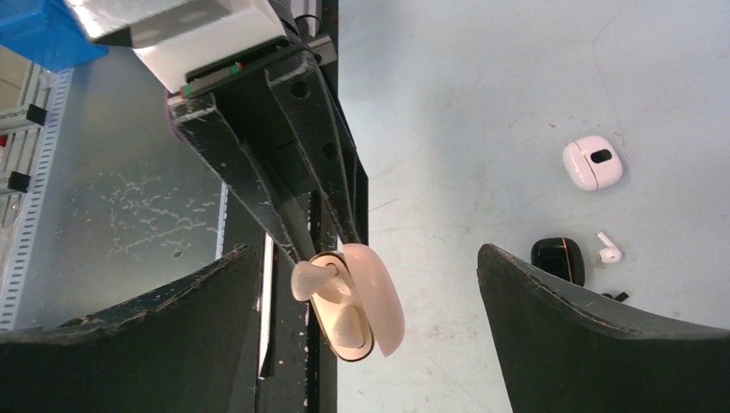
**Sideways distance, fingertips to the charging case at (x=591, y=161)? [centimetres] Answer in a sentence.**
With respect to the gripper tips, the lateral displacement of the charging case at (x=591, y=161) is 21.7 cm to the right.

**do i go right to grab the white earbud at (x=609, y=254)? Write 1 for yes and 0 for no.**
1

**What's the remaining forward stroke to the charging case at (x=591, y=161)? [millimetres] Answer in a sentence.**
Ignoring sideways offset, the charging case at (x=591, y=161) is ahead of the fingertips along the approach axis by 178 mm.

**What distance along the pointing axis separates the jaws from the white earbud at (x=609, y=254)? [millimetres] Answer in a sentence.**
The axial distance from the jaws to the white earbud at (x=609, y=254) is 102 mm.

